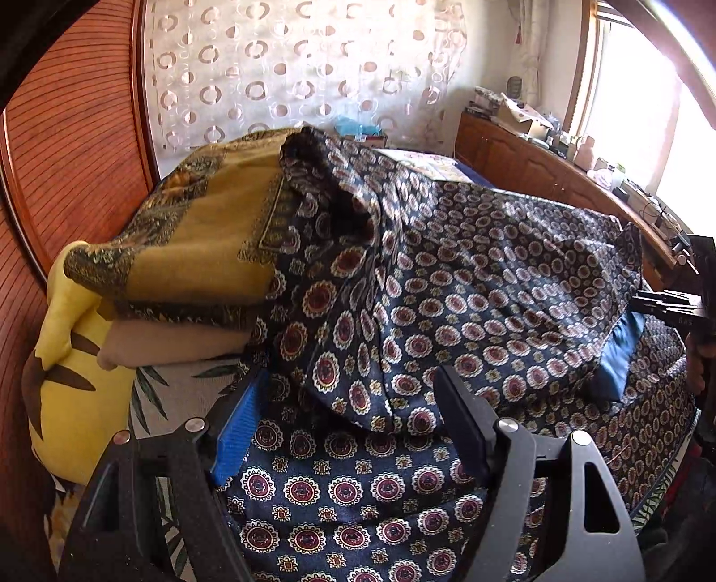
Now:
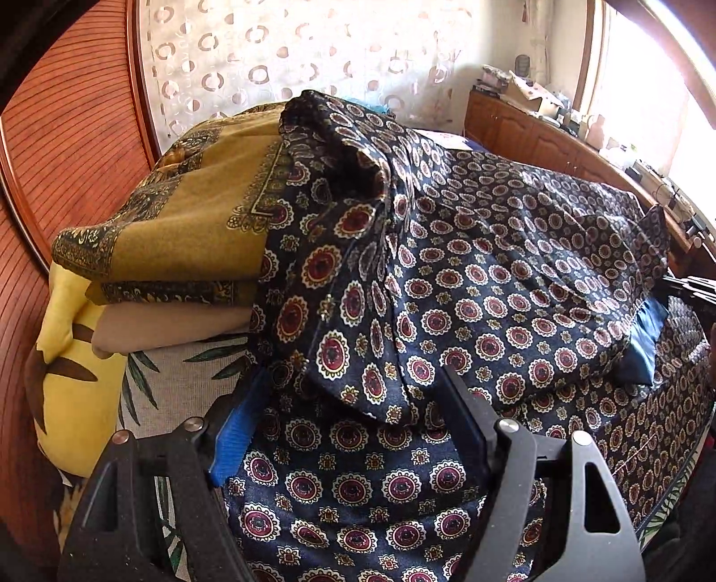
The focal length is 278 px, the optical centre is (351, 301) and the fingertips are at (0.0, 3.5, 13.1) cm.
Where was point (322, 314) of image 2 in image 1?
[318, 339]
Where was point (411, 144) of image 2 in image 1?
[400, 180]
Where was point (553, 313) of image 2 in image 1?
[527, 337]
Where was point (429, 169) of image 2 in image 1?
[417, 202]
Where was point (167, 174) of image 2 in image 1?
[173, 197]
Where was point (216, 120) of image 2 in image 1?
[218, 144]
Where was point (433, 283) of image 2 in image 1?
[417, 311]
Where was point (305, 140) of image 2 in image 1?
[305, 176]
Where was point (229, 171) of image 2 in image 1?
[235, 203]
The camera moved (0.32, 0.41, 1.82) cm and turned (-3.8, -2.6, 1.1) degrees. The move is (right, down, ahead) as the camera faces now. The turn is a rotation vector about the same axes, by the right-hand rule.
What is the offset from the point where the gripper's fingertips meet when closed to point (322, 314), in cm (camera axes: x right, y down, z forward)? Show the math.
Same point in image 1: (318, 339)
Lens distortion: small
Corrected for the turn = (318, 339) rotated by (3.8, 2.6, -1.1) degrees = (331, 321)
Shift in x = 331 - 322 = 9 px, too small to triangulate
Estimated depth ≈ 9.3 cm
Right of the camera = (x - centre x) × depth / focal length = (322 - 351) × 9.3 / 278 = -1.0 cm
Down from the camera = (y - centre y) × depth / focal length = (314 - 301) × 9.3 / 278 = 0.4 cm
Offset = (right, down, depth) - fingertips = (-1.0, 0.4, 9.3) - (0.0, 3.5, 13.1) = (-1.0, -3.1, -3.8) cm
Between the fingers? no
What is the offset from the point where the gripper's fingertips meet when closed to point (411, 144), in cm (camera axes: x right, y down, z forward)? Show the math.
Same point in image 1: (400, 180)
Lens distortion: too large to triangulate
Estimated depth ≈ 18.6 cm
Right of the camera ≈ 4.6 cm
Down from the camera ≈ -12.1 cm
Offset = (right, down, depth) - fingertips = (4.6, -12.1, 18.6) - (0.0, 3.5, 13.1) = (4.6, -15.6, 5.5) cm
Between the fingers? no
